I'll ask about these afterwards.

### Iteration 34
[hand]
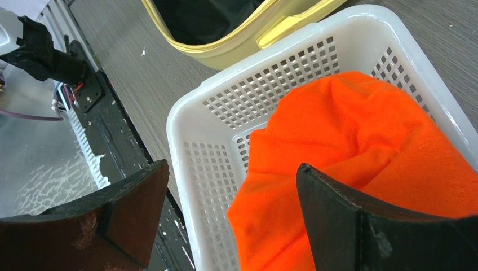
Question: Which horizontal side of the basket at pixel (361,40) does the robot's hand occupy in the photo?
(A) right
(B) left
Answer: B

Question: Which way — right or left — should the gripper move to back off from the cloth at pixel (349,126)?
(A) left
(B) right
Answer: A

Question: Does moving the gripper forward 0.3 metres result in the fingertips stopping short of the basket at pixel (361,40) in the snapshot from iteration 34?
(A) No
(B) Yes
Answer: A


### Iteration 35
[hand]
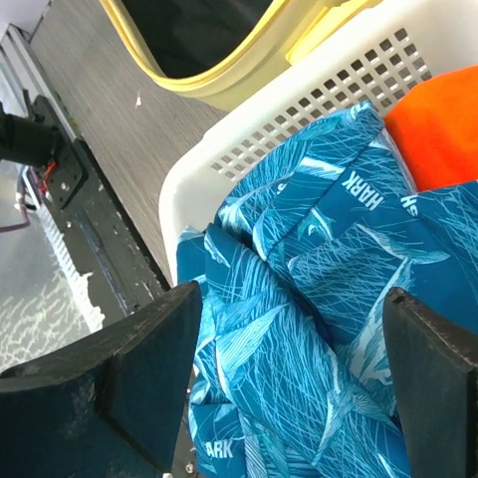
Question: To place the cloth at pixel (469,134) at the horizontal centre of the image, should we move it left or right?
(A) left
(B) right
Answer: A

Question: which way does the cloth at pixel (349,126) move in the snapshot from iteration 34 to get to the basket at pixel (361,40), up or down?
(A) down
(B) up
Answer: B

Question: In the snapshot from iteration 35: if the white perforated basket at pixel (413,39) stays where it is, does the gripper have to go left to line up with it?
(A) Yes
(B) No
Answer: B

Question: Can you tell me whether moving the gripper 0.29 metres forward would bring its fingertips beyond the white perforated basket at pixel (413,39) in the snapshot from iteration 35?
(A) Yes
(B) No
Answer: A

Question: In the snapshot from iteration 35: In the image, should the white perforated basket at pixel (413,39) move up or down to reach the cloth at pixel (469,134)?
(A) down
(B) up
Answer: A

